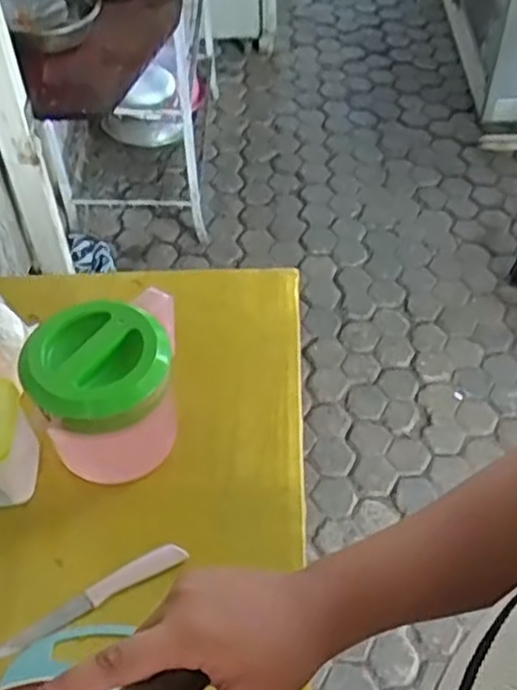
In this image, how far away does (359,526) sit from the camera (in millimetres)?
1520

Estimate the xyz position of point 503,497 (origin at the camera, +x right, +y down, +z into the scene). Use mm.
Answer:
(142, 88, 414)

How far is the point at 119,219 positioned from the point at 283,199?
0.475 metres

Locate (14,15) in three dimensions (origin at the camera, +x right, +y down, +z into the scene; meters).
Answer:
(-0.440, -0.593, 1.383)

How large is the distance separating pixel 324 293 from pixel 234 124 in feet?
2.556

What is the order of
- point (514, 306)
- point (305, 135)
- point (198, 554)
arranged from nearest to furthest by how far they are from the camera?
point (198, 554) < point (514, 306) < point (305, 135)

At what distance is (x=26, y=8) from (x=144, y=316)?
92.2 centimetres

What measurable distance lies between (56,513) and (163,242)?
4.679ft

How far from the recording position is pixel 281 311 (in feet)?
2.990

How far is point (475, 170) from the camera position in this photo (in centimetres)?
228.1

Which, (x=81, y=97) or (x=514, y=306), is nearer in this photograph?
(x=81, y=97)

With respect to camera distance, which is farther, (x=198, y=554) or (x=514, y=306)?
(x=514, y=306)

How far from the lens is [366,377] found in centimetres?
178.0

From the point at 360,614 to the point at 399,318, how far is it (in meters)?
1.578

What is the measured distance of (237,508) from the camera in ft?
2.423

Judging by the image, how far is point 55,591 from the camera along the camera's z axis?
0.696 metres

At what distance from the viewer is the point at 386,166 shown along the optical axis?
2.300 metres

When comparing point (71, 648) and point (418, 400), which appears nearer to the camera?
point (71, 648)

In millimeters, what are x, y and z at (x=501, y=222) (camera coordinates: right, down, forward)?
(722, -360, 2184)

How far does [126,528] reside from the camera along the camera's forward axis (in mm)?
728

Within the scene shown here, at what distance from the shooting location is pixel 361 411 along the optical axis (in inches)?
68.25

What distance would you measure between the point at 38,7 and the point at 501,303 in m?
1.301

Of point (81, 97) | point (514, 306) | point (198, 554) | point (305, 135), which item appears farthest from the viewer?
point (305, 135)
